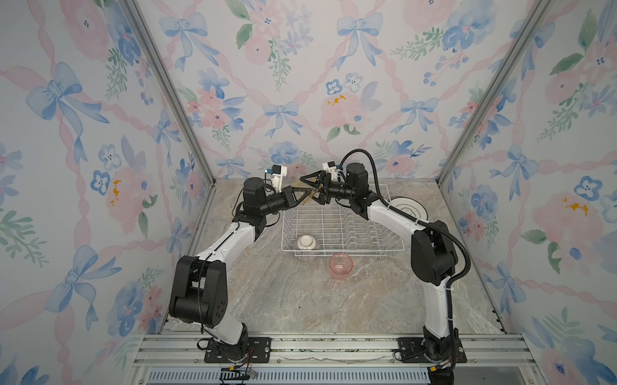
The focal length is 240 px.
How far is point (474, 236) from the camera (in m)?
1.018
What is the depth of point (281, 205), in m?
0.745
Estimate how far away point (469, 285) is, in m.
0.891
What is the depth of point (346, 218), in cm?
108.3
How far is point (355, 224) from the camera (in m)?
1.063
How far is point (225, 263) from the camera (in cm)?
47.4
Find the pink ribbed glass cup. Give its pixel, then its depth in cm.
(342, 265), 92.9 cm
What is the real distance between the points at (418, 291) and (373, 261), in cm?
18.6
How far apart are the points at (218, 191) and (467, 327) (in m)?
1.172
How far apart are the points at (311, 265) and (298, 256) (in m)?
0.065
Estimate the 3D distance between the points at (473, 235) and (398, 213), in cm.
61.2
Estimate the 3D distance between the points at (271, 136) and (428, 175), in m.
0.828
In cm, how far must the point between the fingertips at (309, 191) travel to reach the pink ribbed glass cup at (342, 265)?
33.1
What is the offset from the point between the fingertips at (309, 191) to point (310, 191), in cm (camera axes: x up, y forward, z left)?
-0.1, -1.1, -0.2
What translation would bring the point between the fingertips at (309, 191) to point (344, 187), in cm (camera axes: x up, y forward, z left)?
1.0, -1.6, -11.7
